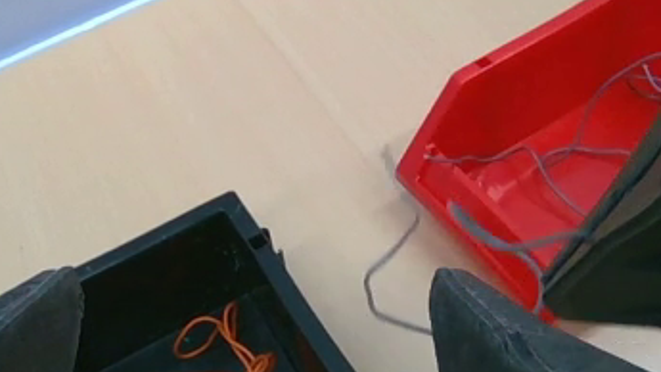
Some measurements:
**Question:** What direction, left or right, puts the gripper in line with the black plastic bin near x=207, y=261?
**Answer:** Left

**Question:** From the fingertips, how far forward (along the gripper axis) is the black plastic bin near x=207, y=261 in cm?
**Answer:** ~12.8 cm

